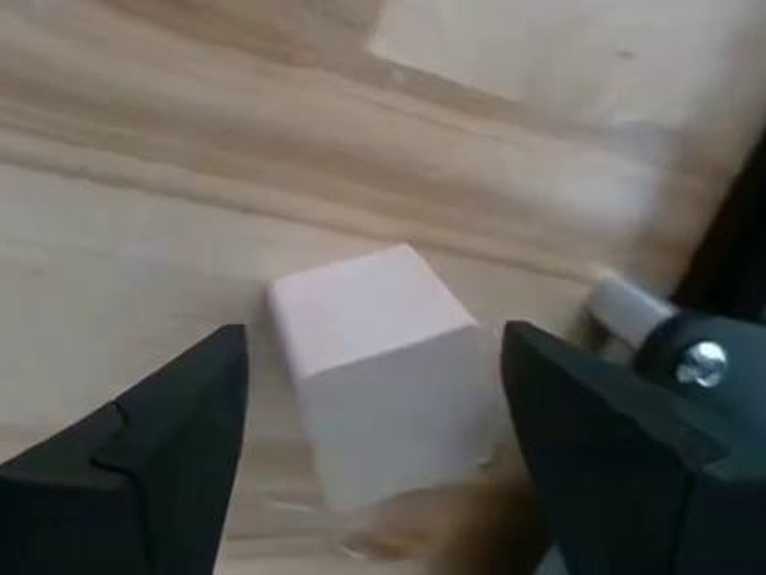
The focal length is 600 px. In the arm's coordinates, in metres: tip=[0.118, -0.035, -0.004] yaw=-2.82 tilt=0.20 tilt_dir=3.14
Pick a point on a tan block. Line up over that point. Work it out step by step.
Tan block: pixel (385, 363)
Going straight down, the gripper lands at: (382, 347)
Error right in the image ≈ -0.005 m
Error up in the image ≈ 0.007 m (measured parallel to the ground, though from here the point appears below the landing spot)
Image right, in the arm's axes = (cos(yaw), sin(yaw)) = (cos(-2.82), sin(-2.82)) = (-0.949, -0.316)
Image up, in the arm's axes = (-sin(yaw), cos(yaw)) = (0.316, -0.949)
Move = error right · image right + error up · image up = -0.005 · (-0.949, -0.316) + 0.007 · (0.316, -0.949) = (0.007, -0.005) m
New position = tip + move = (0.118, -0.035) + (0.007, -0.005) = (0.125, -0.040) m
Length of the move = √(0.007² + (-0.005)²) = 0.009 m
Already lined up (within 0.02 m)? 0.009 < 0.02, so yes
